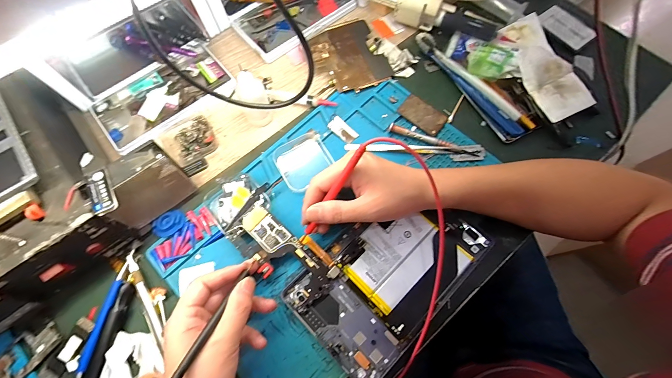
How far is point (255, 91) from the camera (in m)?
0.363
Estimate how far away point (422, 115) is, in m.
0.401
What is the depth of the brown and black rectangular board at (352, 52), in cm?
43.9
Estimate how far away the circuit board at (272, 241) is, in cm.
33.0
